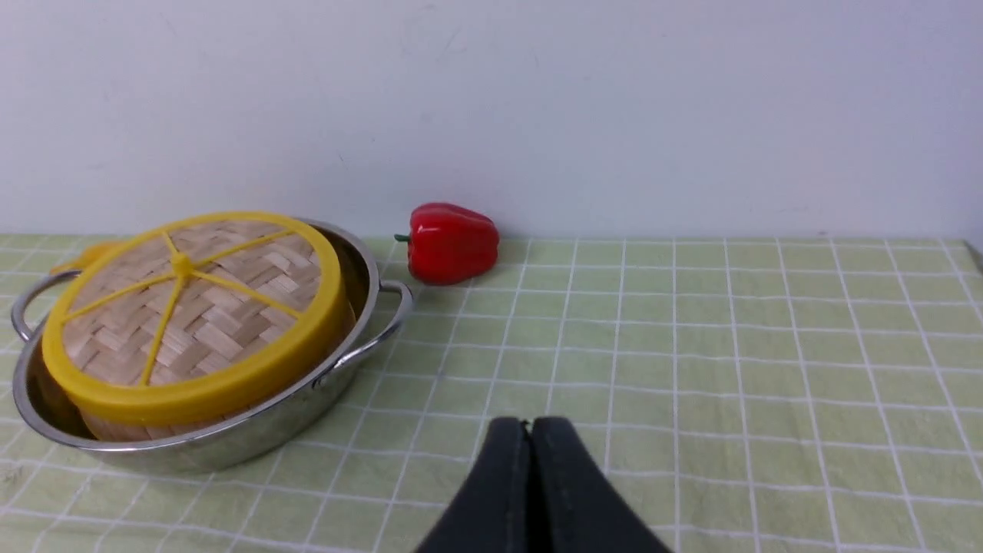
In reality, the red pepper is nine centimetres wide.
